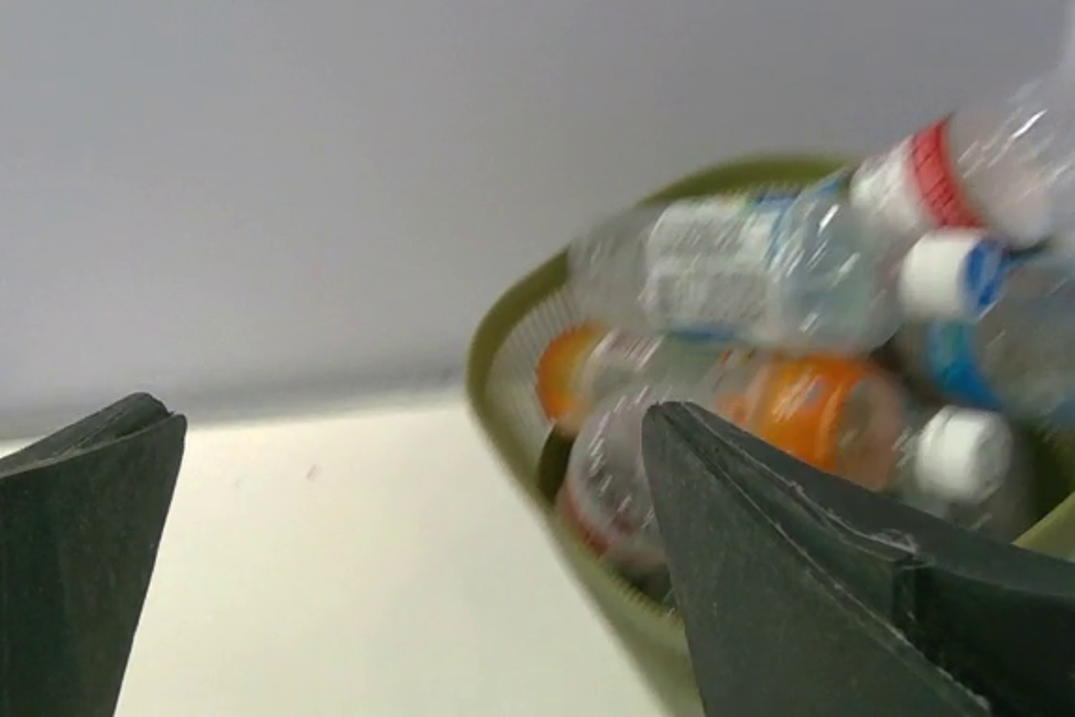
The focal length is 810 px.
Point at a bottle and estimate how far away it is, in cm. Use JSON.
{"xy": [758, 269], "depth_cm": 33.2}
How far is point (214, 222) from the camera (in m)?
0.738
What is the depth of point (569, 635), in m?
0.604
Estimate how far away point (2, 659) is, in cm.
8.7
